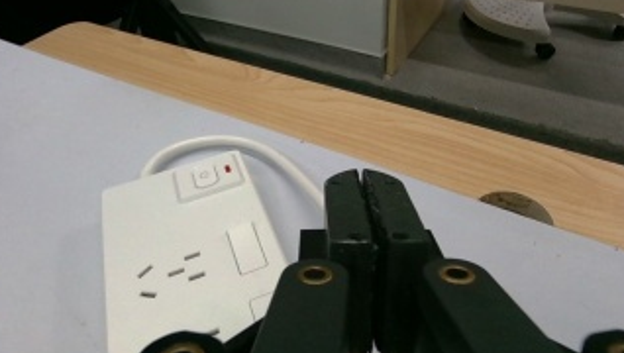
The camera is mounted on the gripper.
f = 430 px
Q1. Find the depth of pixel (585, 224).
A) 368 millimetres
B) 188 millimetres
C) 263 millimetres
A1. C) 263 millimetres

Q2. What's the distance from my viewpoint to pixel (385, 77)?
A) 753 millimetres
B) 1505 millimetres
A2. B) 1505 millimetres

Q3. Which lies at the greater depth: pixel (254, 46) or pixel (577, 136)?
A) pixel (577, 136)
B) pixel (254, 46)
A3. B) pixel (254, 46)

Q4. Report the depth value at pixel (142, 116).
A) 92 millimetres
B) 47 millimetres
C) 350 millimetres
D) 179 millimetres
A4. C) 350 millimetres

